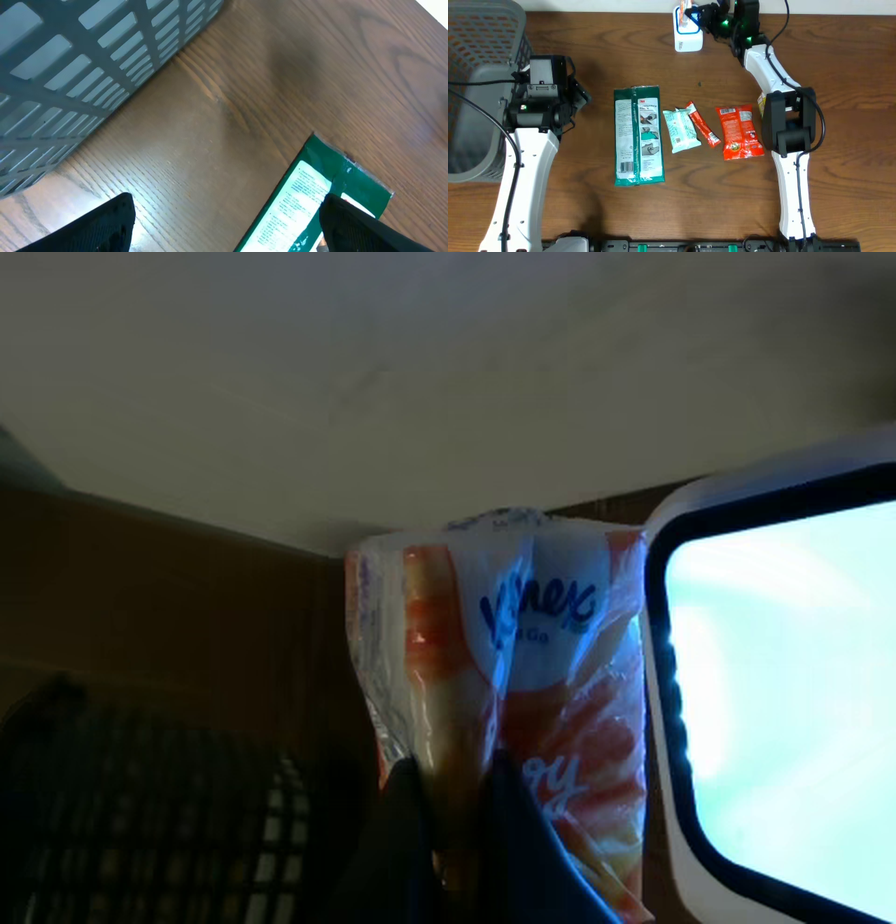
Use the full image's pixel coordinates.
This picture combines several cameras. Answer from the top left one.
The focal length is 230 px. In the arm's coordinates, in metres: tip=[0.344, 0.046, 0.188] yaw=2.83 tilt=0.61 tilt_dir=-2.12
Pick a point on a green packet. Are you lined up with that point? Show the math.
Green packet: at (308, 192)
Where the gripper would land, going straight down: (199, 173)
Error right in the picture: about 0.139 m
Error up in the picture: about -0.024 m
Picture right, in the arm's axes = (cos(yaw), sin(yaw)) = (cos(2.83), sin(2.83)) = (-0.952, 0.307)
Picture up, in the arm's axes = (-sin(yaw), cos(yaw)) = (-0.307, -0.952)
Move = error right * picture right + error up * picture up = 0.139 * (-0.952, 0.307) + (-0.024) * (-0.307, -0.952) = (-0.125, 0.066) m
Goal = tip + move = (0.344, 0.046) + (-0.125, 0.066) = (0.219, 0.112) m
Distance to move = sqrt((-0.125)^2 + 0.066^2) = 0.141 m
Lined up (within 0.02 m)? 0.141 >= 0.02, so no
